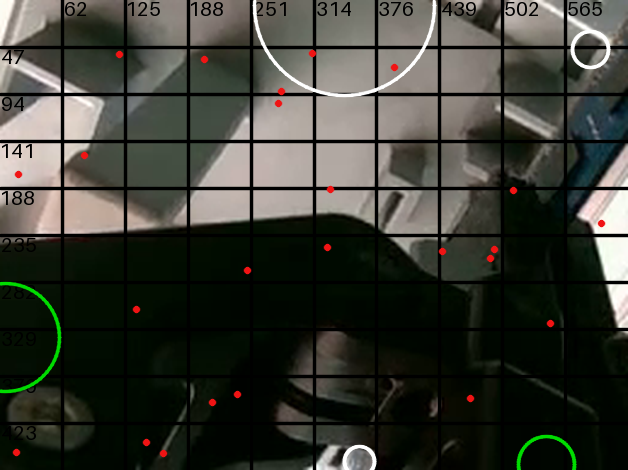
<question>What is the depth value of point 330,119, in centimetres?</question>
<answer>39.0cm</answer>
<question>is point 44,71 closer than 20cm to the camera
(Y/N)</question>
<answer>N</answer>
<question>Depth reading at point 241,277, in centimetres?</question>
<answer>10.5cm</answer>
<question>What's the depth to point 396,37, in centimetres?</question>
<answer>37.3cm</answer>
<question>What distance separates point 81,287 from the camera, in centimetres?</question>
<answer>9.5cm</answer>
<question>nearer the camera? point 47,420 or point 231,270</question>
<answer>point 47,420</answer>
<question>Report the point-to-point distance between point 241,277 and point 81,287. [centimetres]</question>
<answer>1.8cm</answer>
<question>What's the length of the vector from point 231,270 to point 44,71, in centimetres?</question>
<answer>27.4cm</answer>
